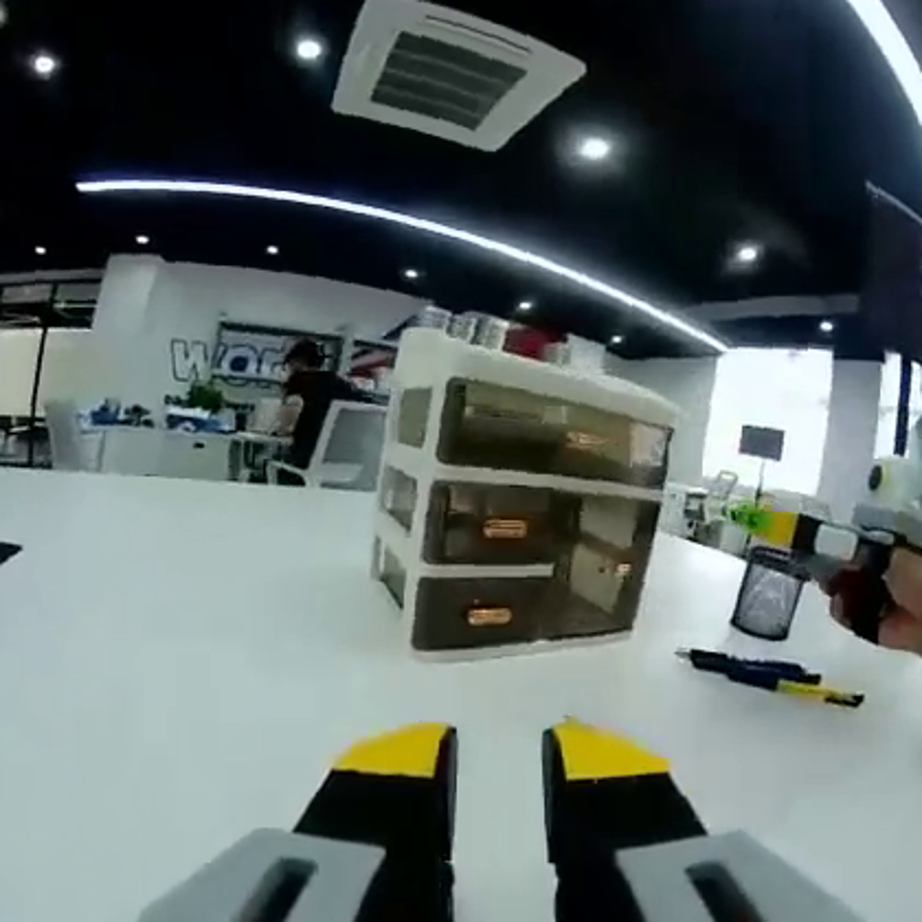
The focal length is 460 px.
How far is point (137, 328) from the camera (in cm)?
360.2
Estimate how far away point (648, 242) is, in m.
3.415
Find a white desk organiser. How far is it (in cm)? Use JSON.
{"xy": [523, 466], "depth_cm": 34.0}
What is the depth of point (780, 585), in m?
0.461
